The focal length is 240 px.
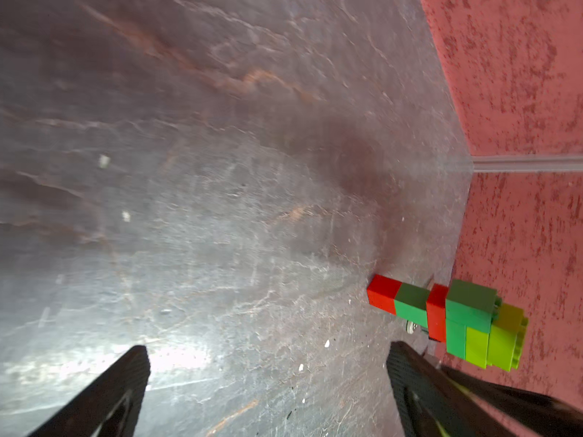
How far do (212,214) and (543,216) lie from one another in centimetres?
90.4

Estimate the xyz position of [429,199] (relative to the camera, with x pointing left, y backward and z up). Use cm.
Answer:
(-27.6, -52.6, 3.6)

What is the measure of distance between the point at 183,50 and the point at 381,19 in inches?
10.63

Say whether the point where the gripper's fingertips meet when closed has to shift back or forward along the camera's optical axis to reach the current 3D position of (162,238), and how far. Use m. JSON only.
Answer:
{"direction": "forward", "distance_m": 0.050}

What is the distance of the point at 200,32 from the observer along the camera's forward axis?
0.148 m

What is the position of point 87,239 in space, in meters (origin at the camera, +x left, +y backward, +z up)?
(0.106, -0.117, -0.010)

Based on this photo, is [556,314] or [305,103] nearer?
[305,103]

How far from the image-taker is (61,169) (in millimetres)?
107

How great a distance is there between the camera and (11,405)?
0.103m

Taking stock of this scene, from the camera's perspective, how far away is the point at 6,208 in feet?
0.311

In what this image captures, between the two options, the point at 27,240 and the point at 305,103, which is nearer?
the point at 27,240

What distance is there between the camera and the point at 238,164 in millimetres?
180

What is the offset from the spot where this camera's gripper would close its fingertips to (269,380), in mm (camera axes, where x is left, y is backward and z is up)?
(13, -140, -96)

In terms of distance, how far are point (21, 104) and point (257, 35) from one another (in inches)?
5.83

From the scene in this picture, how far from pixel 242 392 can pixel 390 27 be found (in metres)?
0.420

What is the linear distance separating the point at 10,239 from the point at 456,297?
0.360m

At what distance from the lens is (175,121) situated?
5.64 inches

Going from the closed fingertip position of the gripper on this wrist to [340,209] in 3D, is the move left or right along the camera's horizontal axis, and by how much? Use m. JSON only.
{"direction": "right", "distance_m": 0.064}

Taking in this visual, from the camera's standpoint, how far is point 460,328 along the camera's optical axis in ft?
0.971

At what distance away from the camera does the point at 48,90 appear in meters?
0.100

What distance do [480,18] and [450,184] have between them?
0.319 metres

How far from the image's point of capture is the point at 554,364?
2.097ft

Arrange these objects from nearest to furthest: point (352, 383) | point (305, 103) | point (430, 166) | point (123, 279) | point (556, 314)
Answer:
1. point (123, 279)
2. point (305, 103)
3. point (352, 383)
4. point (430, 166)
5. point (556, 314)

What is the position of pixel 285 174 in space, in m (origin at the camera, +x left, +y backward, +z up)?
(0.007, -0.217, 0.036)

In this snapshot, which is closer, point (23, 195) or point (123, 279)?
point (23, 195)

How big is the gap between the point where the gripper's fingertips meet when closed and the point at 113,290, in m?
0.098

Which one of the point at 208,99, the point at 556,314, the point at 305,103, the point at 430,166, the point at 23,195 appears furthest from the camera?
the point at 556,314
